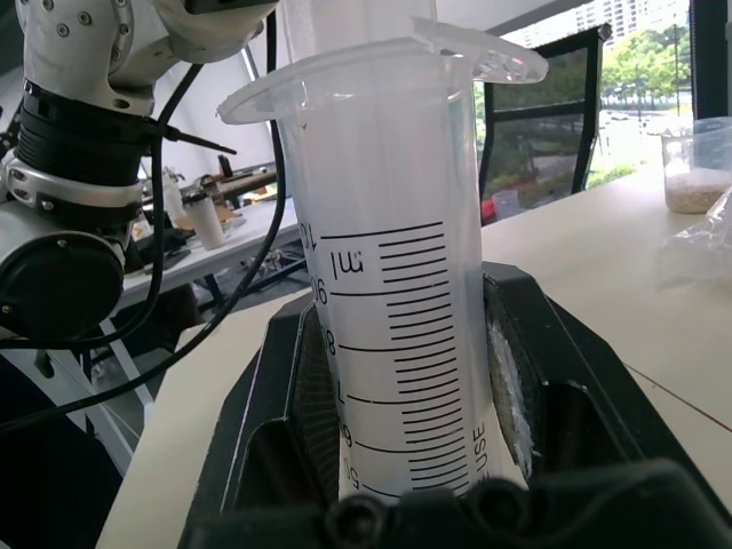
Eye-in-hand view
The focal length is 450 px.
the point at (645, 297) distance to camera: 38.0 cm.
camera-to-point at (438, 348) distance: 7.5 cm.
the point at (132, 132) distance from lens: 22.5 cm.
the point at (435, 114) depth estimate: 7.0 cm.
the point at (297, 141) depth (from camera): 7.3 cm.
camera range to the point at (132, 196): 24.2 cm.
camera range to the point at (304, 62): 6.8 cm.
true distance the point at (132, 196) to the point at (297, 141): 20.4 cm.
